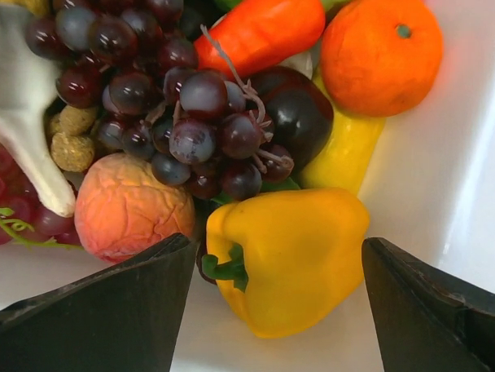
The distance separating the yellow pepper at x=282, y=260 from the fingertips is 1.7 cm.
